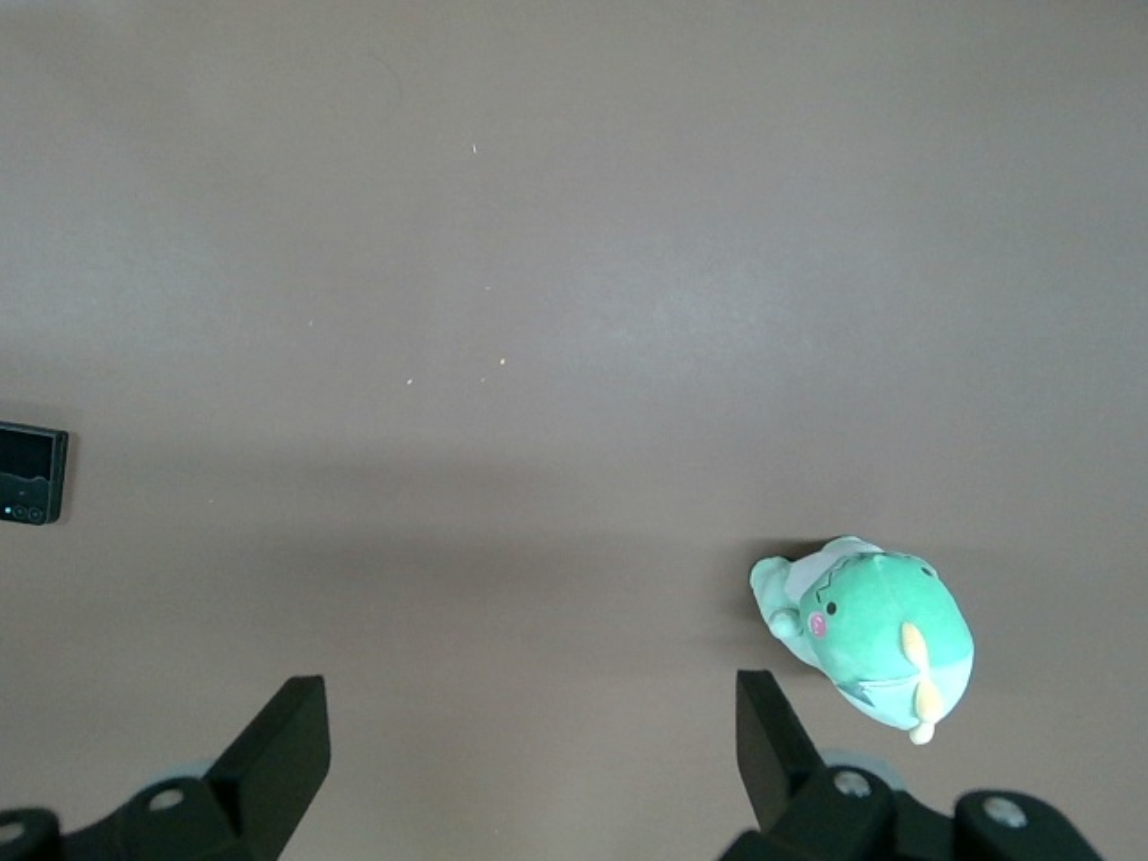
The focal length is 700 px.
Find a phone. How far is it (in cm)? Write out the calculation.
Position in the image: (31, 474)
Edge pixels: (25, 522), (35, 427)
Size in the image = sqrt((35 - 25)^2 + (522 - 427)^2) = 96 px
Physical size ≈ 8.4 cm
Distance from the camera = focal length * physical size / size in the image = 700 * 8.4 / 96 = 61.2 cm
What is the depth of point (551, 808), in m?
0.628
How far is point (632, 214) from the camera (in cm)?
58.2
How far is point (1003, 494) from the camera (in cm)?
59.8
